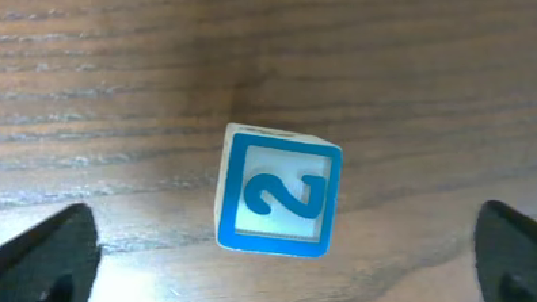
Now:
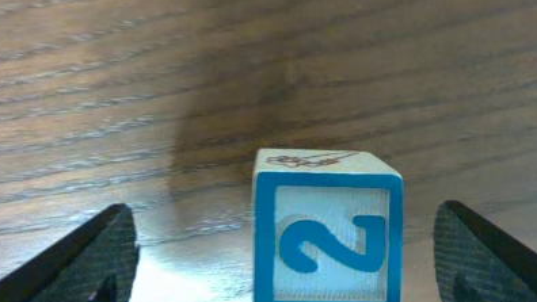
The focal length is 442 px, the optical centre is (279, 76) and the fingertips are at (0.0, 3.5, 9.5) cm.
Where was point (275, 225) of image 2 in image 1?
[243, 175]
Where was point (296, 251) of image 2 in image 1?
[256, 196]
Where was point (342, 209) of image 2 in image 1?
[295, 168]
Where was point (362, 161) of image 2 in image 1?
[311, 138]
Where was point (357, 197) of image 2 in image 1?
[307, 160]
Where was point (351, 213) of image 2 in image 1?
[301, 172]
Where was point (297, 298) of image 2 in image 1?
[252, 233]
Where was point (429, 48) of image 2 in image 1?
[374, 61]
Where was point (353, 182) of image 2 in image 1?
[305, 149]
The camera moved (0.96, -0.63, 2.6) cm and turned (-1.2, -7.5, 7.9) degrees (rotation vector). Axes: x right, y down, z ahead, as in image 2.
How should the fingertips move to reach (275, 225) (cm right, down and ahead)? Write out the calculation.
Match in image 1: (243, 175)
Lens distortion: small
Without the rotation = (243, 175) rotated by (1.2, 7.5, -7.9) degrees = (314, 165)
Parallax in y = 165 - 225 = -60 px
Pixels from centre = 165 - 76 = 89 px
Depth = (focal length · move down - pixels from centre · move ahead) / parallax = (442 · (-0.63) - 89 · 2.6) / (-60) = (-278.46 - 231.4) / (-60) = -509.86 / (-60) = 8.5 cm
Right of the camera = (x - centre x) · depth / focal length = (275 - 279) · 8.5 / 442 = -0.1 cm
Down from the camera = (y - centre y) · depth / focal length = (225 - 76) · 8.5 / 442 = 2.9 cm
From the fingertips = (right, down, depth) - fingertips = (-0.1, 2.9, 8.5) - (0.0, 3.5, 9.5) = (-0.1, -0.6, -1.0) cm
Would the fingertips close on that exact spot? yes
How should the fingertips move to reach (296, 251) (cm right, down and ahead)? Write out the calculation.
Match in image 1: (256, 196)
Lens distortion: small
Without the rotation = (256, 196) rotated by (1.2, 7.5, -7.9) degrees = (330, 185)
Parallax in y = 185 - 251 = -66 px
Pixels from centre = 185 - 76 = 109 px
Depth = (focal length · move down - pixels from centre · move ahead) / parallax = (442 · (-0.63) - 109 · 2.6) / (-66) = (-278.46 - 283.4) / (-66) = -561.86 / (-66) = 8.5 cm
Right of the camera = (x - centre x) · depth / focal length = (296 - 279) · 8.5 / 442 = 0.3 cm
Down from the camera = (y - centre y) · depth / focal length = (251 - 76) · 8.5 / 442 = 3.4 cm
From the fingertips = (right, down, depth) - fingertips = (0.3, 3.4, 8.5) - (0.0, 3.5, 9.5) = (0.3, -0.1, -1.0) cm
Would the fingertips close on that exact spot? yes
